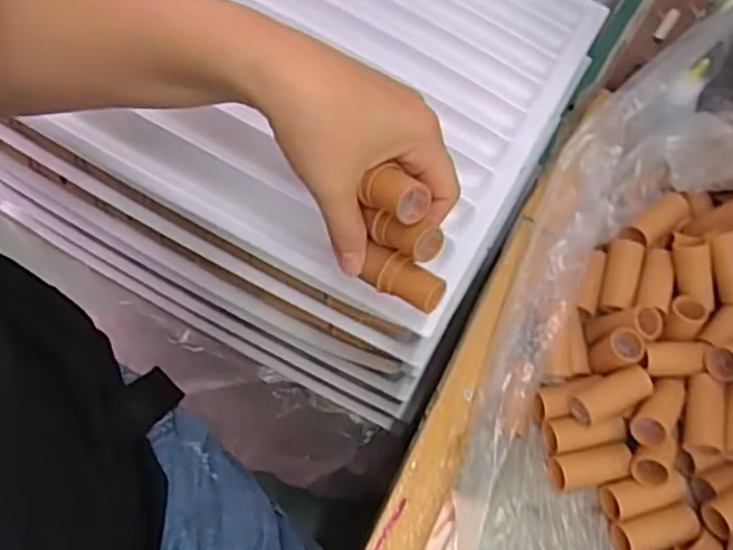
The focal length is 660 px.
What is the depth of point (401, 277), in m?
0.35
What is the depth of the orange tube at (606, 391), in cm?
39.6
